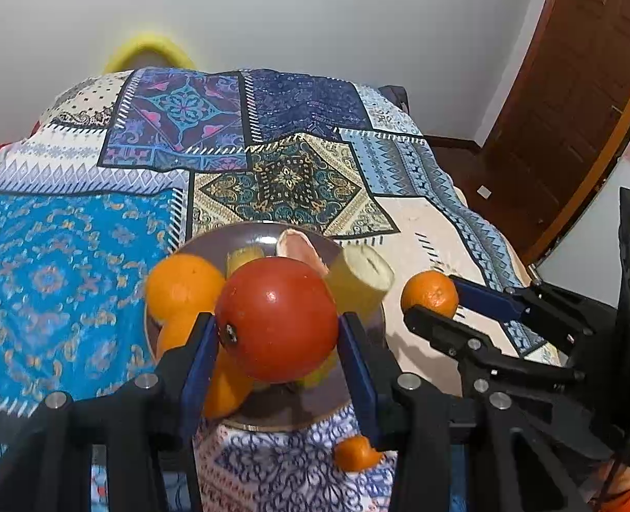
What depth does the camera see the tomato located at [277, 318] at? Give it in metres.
The tomato located at [277, 318] sits about 0.101 metres away.
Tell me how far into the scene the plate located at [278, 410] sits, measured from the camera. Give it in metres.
About 0.198 metres from the camera.
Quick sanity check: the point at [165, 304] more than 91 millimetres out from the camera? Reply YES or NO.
YES
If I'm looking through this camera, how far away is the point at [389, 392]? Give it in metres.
Its depth is about 0.075 metres.
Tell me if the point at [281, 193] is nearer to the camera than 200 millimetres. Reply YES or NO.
NO
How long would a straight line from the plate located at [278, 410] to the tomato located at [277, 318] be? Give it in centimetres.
That's roughly 13.0 centimetres.
